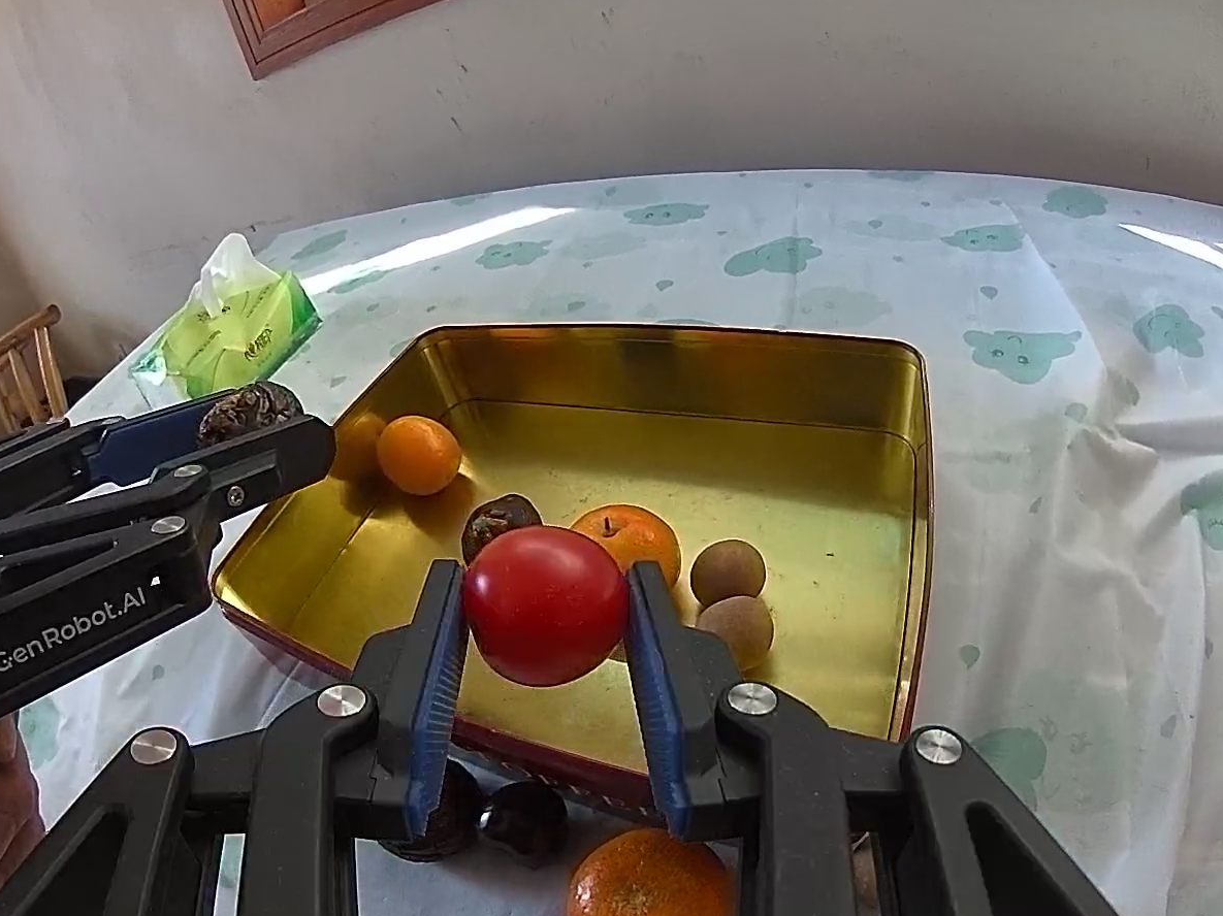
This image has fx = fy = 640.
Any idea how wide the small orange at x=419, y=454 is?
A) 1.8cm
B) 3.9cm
B
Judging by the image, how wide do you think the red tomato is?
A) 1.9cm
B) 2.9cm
B
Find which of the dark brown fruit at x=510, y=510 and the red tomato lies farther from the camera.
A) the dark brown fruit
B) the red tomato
A
